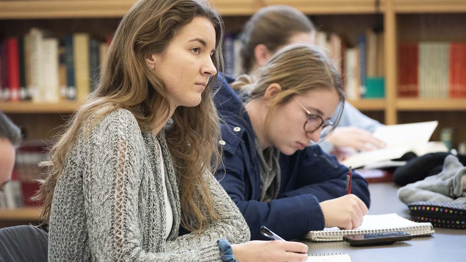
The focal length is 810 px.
Can you tell me whether the woman wearing glasses or the smartphone on table is closer to the camera? -> The smartphone on table
Can you tell me whether the spot at (235,220) or the spot at (84,167) is closer to the camera? -> The spot at (84,167)
How far off is the spiral notebook at (374,228) from whoever took this picture? -> 1.84 meters
The smartphone on table at (376,238) to the spiral notebook at (374,228), how far? -> 0.07 meters
Can you estimate how far the woman wearing glasses at (284,150) is from the spot at (169,89)? -> 0.53 meters
How far apart are the spot at (84,167) and the spot at (235,220) in real space, point to point? -> 0.40 meters
Quick sanity check: the spot at (170,166) more than 1 meter out from the camera? -> Yep
For this image, determine the depth of the spot at (169,89). -> 1.69 meters
